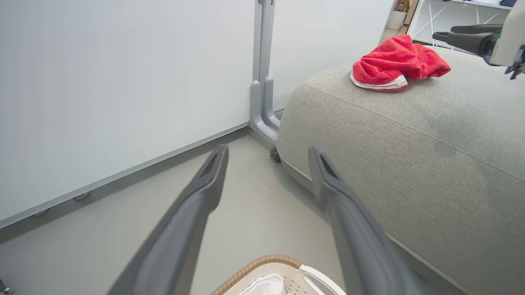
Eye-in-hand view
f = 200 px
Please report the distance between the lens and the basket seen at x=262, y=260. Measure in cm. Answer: 31.4 centimetres.
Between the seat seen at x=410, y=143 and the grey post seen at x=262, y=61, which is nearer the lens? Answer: The seat.
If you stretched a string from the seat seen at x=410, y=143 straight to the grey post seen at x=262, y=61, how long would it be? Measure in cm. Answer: 51.3 centimetres.
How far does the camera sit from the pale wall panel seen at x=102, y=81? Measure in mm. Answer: 406 millimetres.
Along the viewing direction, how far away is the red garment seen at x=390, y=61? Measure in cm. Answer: 38.0 centimetres.
